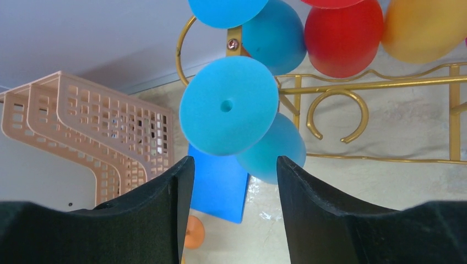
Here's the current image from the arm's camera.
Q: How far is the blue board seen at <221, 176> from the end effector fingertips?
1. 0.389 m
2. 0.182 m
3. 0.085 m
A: 1. 0.389 m
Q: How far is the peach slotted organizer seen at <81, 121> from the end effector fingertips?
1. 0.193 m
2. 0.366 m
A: 2. 0.366 m
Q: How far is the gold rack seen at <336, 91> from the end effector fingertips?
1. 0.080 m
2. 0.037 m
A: 1. 0.080 m
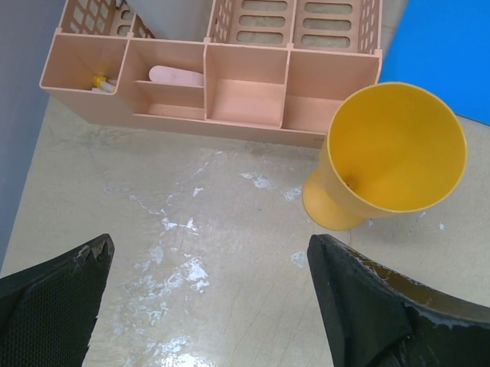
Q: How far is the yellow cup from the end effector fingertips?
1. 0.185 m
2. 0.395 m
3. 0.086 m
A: 1. 0.185 m
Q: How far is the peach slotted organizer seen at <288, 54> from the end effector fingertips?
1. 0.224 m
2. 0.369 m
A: 1. 0.224 m
